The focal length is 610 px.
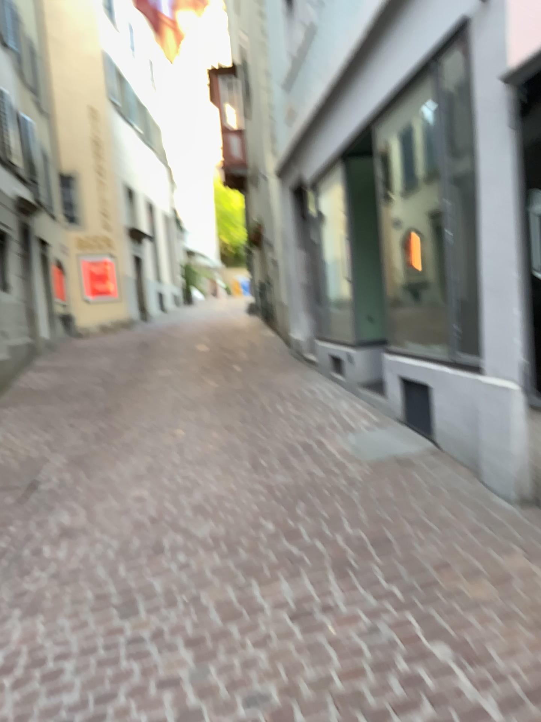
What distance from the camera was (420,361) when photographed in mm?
4355

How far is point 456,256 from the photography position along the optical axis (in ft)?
11.8

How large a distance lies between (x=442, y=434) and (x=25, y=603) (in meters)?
2.64

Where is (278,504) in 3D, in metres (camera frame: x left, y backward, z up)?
(-0.06, -3.52, -0.88)

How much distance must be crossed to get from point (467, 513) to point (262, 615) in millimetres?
1187

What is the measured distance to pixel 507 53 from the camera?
9.09ft

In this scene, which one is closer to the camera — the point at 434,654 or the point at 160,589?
the point at 434,654

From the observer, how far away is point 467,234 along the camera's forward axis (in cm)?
338

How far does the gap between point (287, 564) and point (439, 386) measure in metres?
1.73

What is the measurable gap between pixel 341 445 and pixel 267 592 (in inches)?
78.4

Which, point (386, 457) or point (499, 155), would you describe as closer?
point (499, 155)

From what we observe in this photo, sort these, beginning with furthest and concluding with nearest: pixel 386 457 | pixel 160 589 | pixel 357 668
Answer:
pixel 386 457 > pixel 160 589 > pixel 357 668

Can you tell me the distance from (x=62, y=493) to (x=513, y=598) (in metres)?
3.13

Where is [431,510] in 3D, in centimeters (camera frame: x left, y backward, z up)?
(-83, -312, -81)

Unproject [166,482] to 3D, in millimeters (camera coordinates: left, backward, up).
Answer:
(713, -4203, -893)

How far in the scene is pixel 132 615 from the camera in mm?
2604

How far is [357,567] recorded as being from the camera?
2686 mm

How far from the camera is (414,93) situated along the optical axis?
13.2ft

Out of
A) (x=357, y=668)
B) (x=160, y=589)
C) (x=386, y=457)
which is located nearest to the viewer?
(x=357, y=668)

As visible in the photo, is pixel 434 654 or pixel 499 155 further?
pixel 499 155

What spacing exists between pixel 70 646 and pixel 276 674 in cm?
93

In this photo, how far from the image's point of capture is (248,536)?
125 inches

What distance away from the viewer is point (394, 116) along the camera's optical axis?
4434 mm
